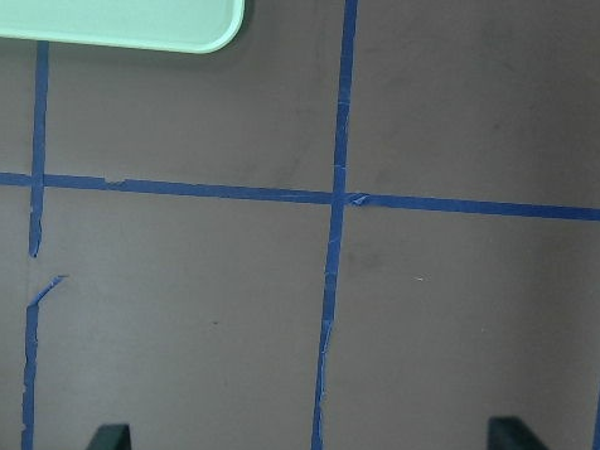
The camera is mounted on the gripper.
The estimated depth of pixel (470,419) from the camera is 50.5 cm.
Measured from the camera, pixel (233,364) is 48.7 cm away.
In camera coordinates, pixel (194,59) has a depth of 46.2 cm.
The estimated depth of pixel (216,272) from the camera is 47.9 cm.
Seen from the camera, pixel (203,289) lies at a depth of 47.9 cm.
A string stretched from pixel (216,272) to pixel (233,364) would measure 7.9 cm.
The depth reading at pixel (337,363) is 49.3 cm.
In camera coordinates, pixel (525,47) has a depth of 47.9 cm.
